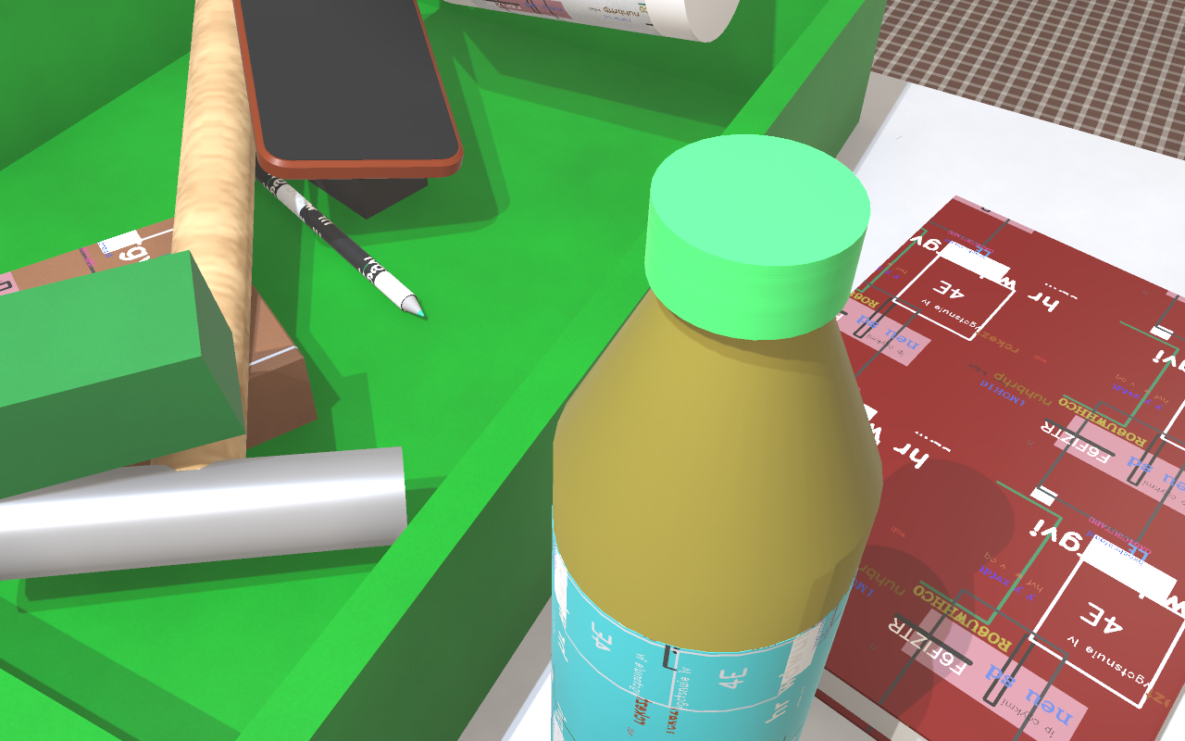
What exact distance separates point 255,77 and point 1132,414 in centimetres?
31.3

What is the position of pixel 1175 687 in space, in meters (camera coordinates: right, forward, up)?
(0.148, 0.280, -0.080)

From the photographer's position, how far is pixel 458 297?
396 millimetres

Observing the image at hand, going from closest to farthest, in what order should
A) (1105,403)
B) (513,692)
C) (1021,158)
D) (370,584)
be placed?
(370,584), (513,692), (1105,403), (1021,158)

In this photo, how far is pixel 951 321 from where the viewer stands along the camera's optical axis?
376 mm

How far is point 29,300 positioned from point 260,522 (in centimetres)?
7.7

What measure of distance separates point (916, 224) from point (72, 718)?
1.140 feet

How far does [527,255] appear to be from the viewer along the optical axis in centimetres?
41.4

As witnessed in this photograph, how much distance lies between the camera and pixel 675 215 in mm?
147

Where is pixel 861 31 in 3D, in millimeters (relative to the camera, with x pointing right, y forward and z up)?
(103, 425, 131)

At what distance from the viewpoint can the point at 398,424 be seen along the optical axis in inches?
13.87

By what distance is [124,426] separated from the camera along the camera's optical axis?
0.265 metres

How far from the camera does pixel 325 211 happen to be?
1.407 ft

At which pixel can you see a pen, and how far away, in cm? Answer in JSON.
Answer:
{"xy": [340, 242], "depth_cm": 40.6}

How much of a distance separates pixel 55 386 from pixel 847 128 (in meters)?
0.337

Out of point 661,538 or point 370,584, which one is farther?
point 370,584

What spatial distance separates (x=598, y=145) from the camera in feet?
1.529

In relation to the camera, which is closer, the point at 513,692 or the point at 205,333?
the point at 205,333
